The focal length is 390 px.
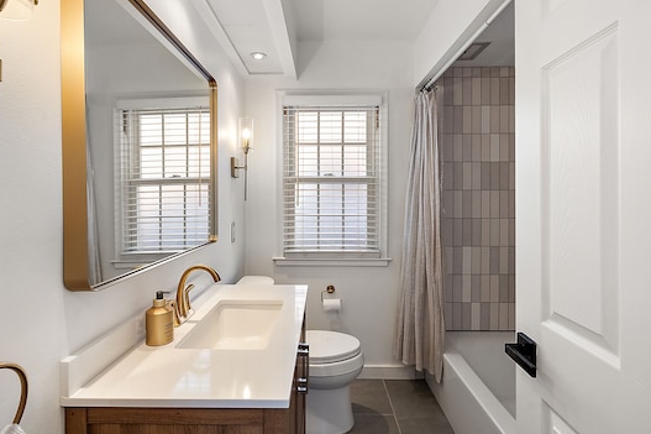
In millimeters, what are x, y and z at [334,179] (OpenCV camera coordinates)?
(64, -279, 2877)

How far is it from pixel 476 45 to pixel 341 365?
2142 mm

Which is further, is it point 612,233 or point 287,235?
point 287,235

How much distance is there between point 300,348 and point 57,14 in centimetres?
117

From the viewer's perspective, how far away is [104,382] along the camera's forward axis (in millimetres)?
973

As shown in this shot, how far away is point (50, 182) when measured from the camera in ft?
2.82

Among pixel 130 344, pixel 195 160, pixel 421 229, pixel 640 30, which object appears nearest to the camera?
pixel 640 30

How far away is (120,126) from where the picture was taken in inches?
44.5

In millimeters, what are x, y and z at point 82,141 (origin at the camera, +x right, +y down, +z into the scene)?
(-581, -181, 913)

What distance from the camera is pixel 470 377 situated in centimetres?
222

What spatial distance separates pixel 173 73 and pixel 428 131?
1.73m

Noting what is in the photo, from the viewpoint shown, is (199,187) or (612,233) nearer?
(612,233)

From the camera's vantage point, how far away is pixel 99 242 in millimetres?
996

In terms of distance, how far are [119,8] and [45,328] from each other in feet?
2.86

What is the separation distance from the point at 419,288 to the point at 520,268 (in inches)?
63.8

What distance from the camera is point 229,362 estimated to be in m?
1.09

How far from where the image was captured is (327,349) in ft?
7.29

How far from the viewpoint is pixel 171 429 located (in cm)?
90

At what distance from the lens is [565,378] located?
87cm

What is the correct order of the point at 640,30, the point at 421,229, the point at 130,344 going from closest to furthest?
1. the point at 640,30
2. the point at 130,344
3. the point at 421,229

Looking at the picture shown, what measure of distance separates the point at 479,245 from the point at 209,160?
6.82 ft

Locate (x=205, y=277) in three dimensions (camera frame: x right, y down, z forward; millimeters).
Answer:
(-611, 306, 1981)
